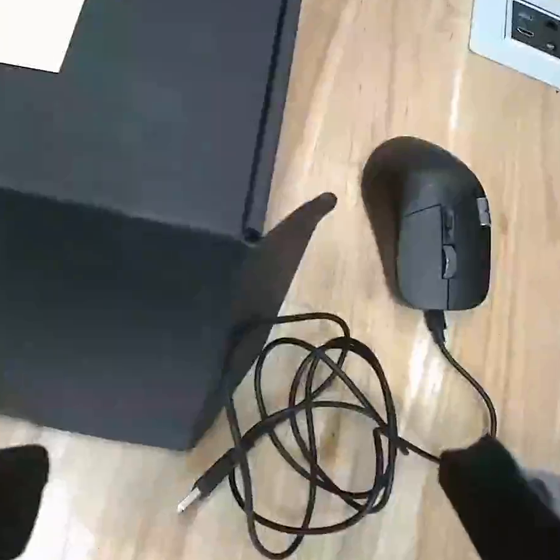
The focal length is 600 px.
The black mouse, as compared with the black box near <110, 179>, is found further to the right in the image.
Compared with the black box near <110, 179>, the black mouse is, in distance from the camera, farther.
